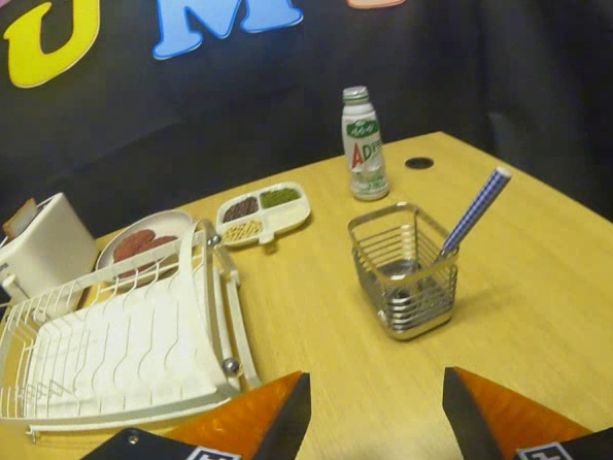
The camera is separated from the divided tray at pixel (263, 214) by 54.0 cm.
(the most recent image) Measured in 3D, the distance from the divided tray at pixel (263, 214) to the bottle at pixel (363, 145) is 19.8 cm.
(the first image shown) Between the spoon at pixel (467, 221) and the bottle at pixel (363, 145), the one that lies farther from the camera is the bottle.
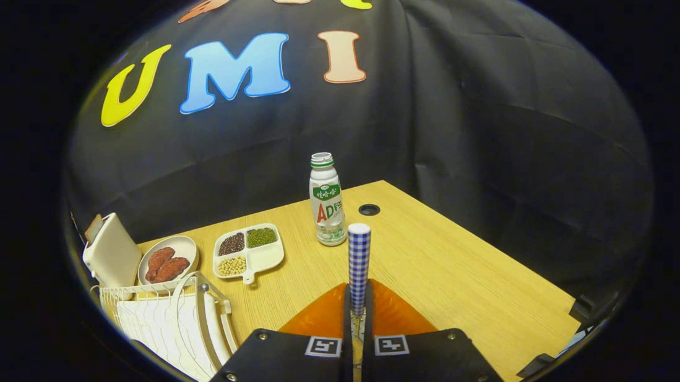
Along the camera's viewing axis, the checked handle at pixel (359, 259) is 10.1 cm out.
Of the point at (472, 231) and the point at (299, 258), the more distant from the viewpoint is the point at (472, 231).
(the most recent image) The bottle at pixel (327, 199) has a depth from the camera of 34.3 cm.
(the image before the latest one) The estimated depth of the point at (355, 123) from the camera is 45.6 cm.
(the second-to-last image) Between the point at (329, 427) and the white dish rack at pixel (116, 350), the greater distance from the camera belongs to the white dish rack at pixel (116, 350).
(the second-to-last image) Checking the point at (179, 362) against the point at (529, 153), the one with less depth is the point at (179, 362).
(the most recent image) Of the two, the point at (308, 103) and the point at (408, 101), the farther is the point at (408, 101).
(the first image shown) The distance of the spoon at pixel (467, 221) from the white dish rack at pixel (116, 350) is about 42.7 cm.
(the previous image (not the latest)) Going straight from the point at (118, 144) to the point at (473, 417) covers 81.9 cm.
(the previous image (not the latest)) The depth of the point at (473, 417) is 8.6 cm.
